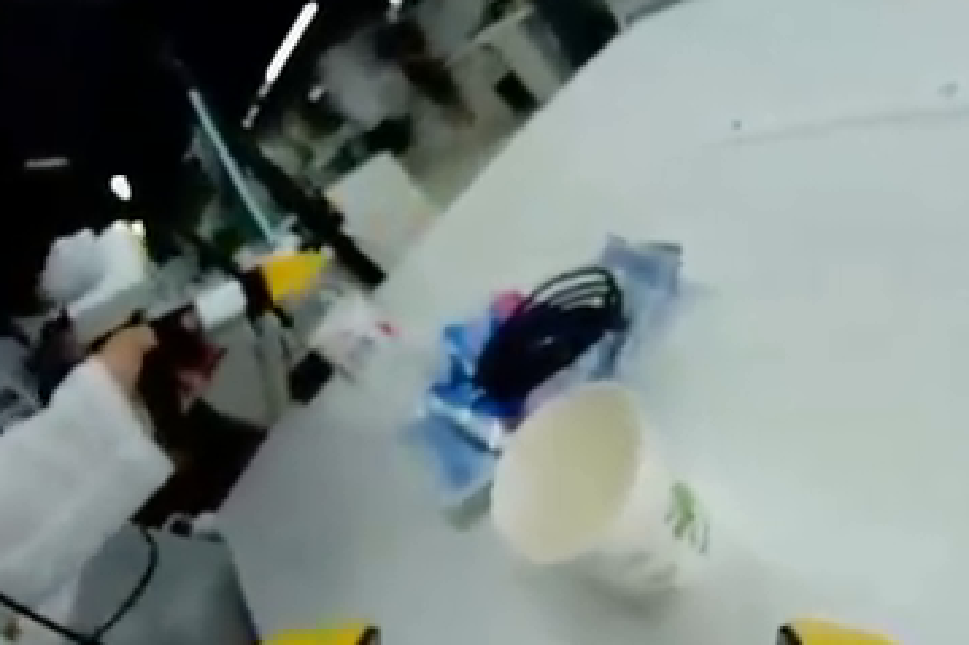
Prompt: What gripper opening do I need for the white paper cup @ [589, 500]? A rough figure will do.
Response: 0.06m

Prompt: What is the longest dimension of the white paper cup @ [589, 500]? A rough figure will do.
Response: 0.09m

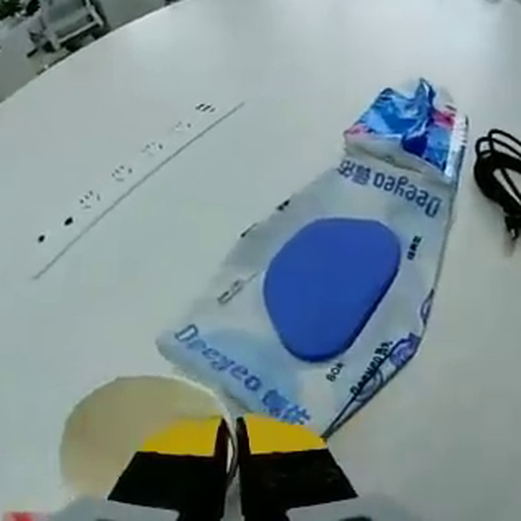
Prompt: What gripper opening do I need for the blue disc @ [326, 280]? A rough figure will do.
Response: 0.07m

